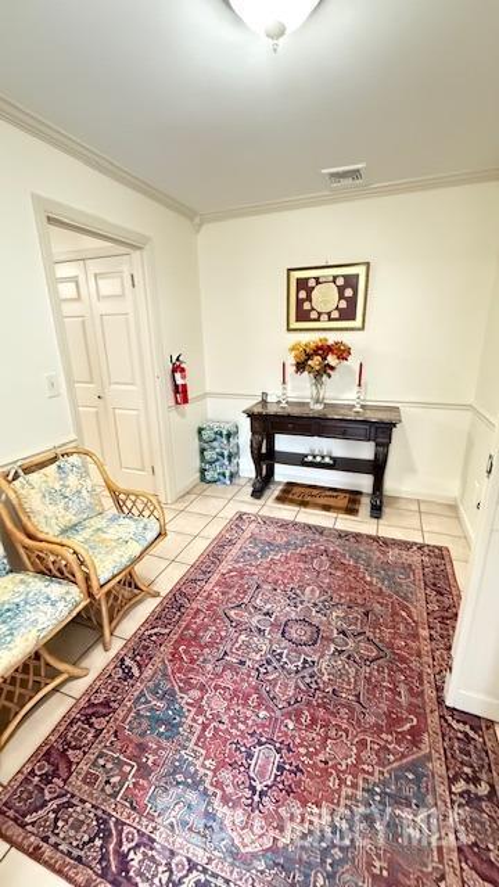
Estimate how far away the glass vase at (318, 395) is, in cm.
308.8
